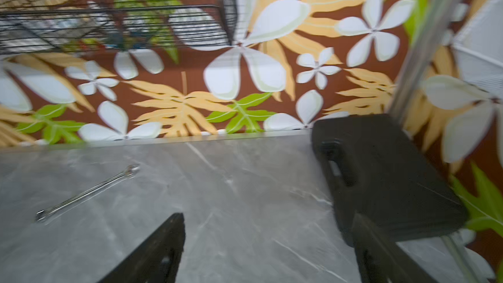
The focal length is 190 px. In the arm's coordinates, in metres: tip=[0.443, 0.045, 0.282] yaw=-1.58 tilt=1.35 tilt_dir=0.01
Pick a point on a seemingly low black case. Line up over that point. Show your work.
Seemingly low black case: pixel (388, 169)
Spot straight below the gripper: below the picture
Error right in the picture ≈ 0.199 m
Error up in the picture ≈ 0.172 m
Picture right, in the arm's axes = (cos(yaw), sin(yaw)) = (cos(-1.58), sin(-1.58)) = (-0.009, -1.000)
Picture up, in the arm's axes = (-sin(yaw), cos(yaw)) = (1.000, -0.009)
Move = error right × picture right + error up × picture up = 0.199 × (-0.009, -1.000) + 0.172 × (1.000, -0.009) = (0.170, -0.201) m
Target = tip + move = (0.443, 0.045) + (0.170, -0.201) = (0.613, -0.156) m
Distance to move = √(0.170² + (-0.201)²) = 0.263 m
Lined up already (within 0.02 m)? 0.263 ≥ 0.02, so no
